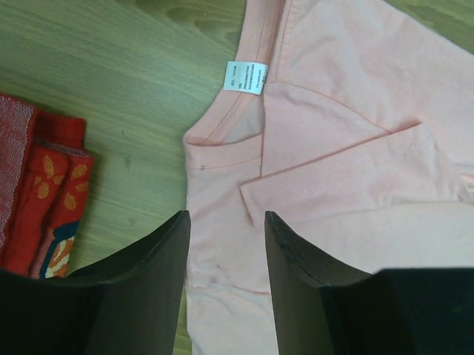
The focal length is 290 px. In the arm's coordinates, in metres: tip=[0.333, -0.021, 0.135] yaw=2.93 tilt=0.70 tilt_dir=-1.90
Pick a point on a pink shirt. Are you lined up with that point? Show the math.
Pink shirt: at (352, 146)
Where the gripper would land, going straight down: (220, 177)
Error right in the picture ≈ 0.125 m
Error up in the picture ≈ 0.028 m
Picture right, in the arm's axes = (cos(yaw), sin(yaw)) = (cos(2.93), sin(2.93)) = (-0.978, 0.210)
Picture up, in the arm's axes = (-sin(yaw), cos(yaw)) = (-0.210, -0.978)
Move = error right * picture right + error up * picture up = 0.125 * (-0.978, 0.210) + 0.028 * (-0.210, -0.978) = (-0.128, -0.001) m
Goal = tip + move = (0.333, -0.021) + (-0.128, -0.001) = (0.205, -0.022) m
Distance to move = sqrt((-0.128)^2 + (-0.001)^2) = 0.128 m
Lined up (within 0.02 m)? 0.128 >= 0.02, so no
